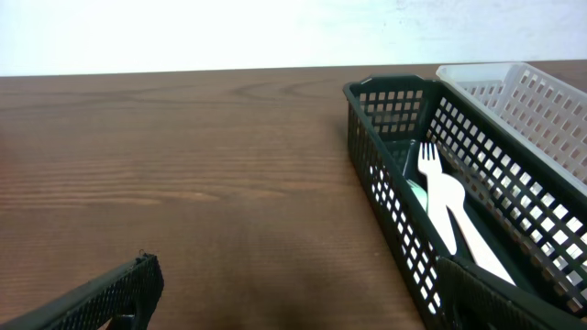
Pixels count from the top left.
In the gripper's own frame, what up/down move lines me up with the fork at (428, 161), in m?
0.079 m down

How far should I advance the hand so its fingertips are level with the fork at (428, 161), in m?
0.248 m

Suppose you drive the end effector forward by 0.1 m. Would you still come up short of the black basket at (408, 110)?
Yes

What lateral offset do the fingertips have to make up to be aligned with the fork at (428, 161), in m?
0.158 m right

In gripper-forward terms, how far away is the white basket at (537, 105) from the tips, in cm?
28.6 cm

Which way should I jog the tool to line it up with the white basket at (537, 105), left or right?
Right

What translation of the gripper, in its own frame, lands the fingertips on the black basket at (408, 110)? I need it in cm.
14.3 cm right, 3.0 cm down, 29.8 cm forward

